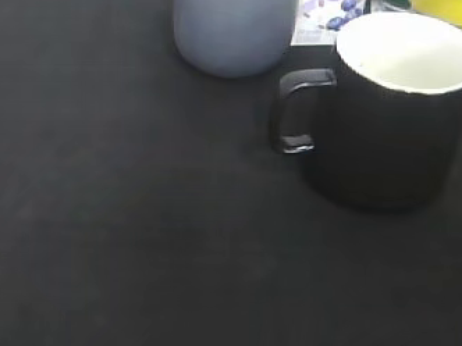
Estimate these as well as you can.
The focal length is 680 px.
1. how wide would u say the cup near [384, 124] is
Answer in inches. Reply in plain English.
Roughly 4.1 inches.
